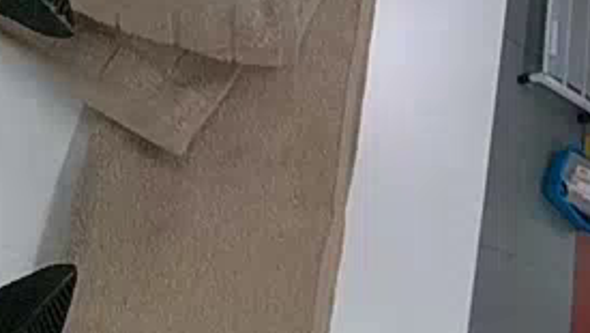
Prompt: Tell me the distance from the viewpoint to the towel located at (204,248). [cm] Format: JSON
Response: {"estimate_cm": 25.6}

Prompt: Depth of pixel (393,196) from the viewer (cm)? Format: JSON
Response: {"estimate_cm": 34.3}

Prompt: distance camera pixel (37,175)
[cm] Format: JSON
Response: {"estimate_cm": 22.6}

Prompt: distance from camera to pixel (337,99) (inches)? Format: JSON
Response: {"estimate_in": 12.4}

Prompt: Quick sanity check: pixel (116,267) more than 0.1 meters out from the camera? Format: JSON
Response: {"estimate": true}

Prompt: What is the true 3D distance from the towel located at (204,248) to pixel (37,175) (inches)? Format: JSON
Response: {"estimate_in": 3.7}

